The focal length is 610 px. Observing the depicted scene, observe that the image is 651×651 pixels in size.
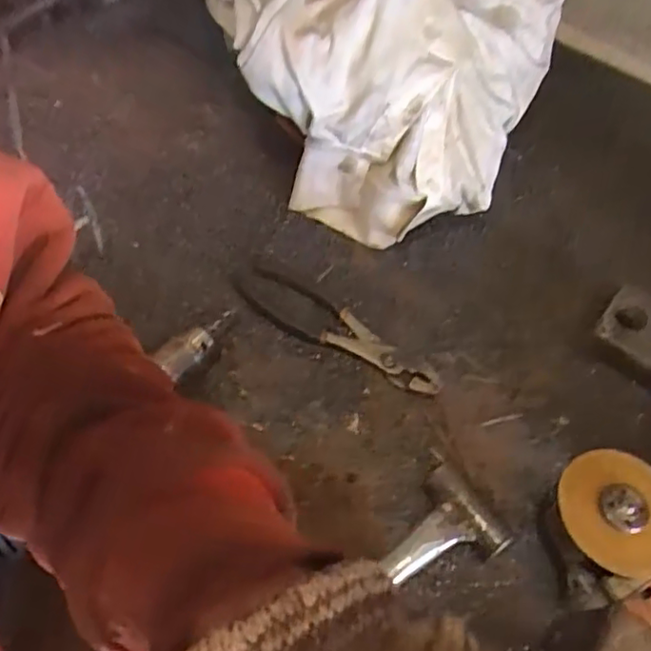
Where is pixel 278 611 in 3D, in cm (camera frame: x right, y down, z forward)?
(-1.1, 6.9, 14.7)

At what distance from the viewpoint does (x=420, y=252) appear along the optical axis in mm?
586

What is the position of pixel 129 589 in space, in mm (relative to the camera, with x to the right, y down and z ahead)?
(-63, 85, 196)

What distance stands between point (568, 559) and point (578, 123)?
48.8 centimetres

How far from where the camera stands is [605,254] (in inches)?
21.74

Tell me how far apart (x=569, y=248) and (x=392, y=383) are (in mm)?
211

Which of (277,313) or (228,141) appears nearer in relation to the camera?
(277,313)

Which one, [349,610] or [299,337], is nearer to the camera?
[349,610]

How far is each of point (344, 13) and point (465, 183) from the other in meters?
0.172

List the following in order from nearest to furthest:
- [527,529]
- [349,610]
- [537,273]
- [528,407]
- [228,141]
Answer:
[349,610] → [527,529] → [528,407] → [537,273] → [228,141]

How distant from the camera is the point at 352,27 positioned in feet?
1.555

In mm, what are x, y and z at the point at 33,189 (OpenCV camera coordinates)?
(-129, -60, 272)

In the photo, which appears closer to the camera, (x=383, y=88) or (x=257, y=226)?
(x=383, y=88)

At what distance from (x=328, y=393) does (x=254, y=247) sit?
15.3 cm

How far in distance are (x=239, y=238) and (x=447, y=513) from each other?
0.300 metres

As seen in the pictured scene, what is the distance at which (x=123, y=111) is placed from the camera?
2.168 ft

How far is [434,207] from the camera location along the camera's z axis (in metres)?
0.549

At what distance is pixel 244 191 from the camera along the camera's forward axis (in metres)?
0.601

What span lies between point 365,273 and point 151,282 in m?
0.195

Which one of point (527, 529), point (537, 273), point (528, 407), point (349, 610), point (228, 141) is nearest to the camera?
point (349, 610)

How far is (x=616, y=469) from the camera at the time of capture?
0.394m

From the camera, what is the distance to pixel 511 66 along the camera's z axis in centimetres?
53.4

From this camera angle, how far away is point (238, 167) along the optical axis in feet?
2.059
